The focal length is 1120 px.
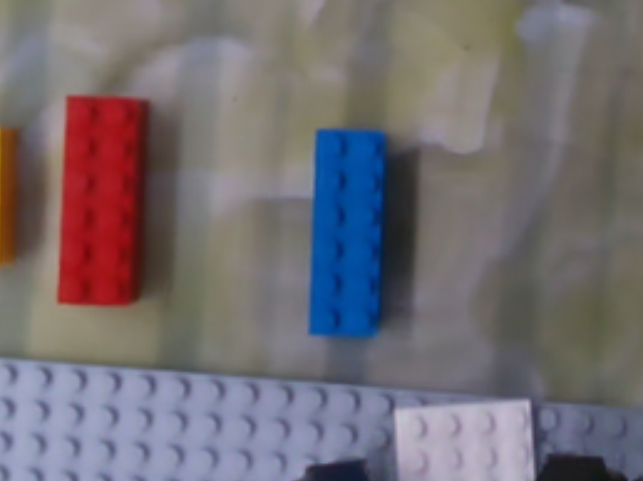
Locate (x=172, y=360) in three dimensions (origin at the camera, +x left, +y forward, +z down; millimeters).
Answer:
(35, 275, 28)

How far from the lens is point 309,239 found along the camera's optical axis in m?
0.269

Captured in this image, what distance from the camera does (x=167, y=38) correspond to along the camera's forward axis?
0.883ft

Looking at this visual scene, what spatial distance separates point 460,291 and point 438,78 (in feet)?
0.168

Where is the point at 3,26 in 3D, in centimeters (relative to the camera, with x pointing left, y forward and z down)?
(7.4, 27.3, -5.1)

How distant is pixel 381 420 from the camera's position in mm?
269

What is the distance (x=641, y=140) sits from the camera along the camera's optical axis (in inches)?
10.23

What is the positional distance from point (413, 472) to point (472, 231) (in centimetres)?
5.8

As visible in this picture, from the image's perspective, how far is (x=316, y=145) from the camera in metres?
0.257

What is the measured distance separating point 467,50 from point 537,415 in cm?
8.9

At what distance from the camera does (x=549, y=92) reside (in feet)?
0.857

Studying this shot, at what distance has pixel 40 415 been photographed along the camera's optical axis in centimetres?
27.6

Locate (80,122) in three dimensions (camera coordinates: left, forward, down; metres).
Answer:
(0.054, 0.261, -0.027)

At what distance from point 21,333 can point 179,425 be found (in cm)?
4.3

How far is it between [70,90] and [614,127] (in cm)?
12.9

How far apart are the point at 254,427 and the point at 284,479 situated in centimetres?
1.4

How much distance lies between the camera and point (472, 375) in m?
0.268

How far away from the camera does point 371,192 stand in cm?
25.6
